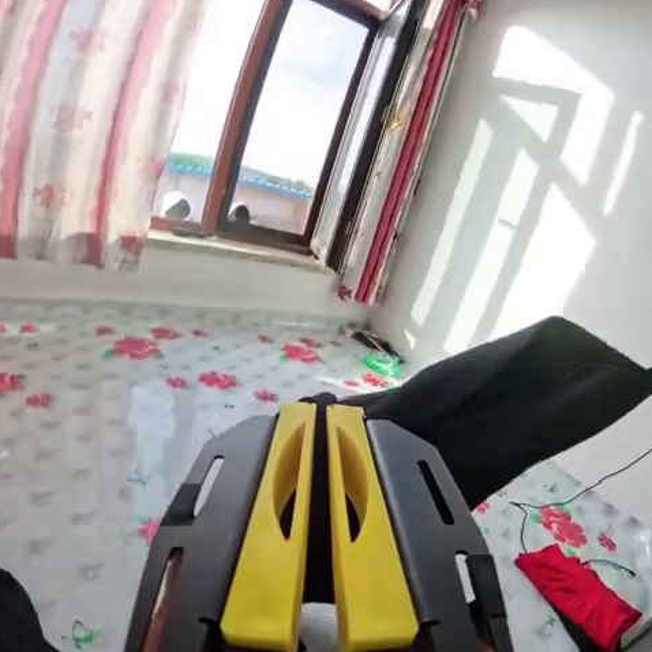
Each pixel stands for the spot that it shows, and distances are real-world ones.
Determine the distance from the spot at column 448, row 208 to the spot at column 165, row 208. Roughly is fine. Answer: They're about 131 centimeters apart.
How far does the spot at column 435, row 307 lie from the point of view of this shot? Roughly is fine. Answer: The depth is 180 centimeters.
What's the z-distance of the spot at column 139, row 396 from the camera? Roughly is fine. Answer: Roughly 103 centimeters from the viewpoint.
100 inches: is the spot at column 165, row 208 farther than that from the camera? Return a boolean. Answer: false
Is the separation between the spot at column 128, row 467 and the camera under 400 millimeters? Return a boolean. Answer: false
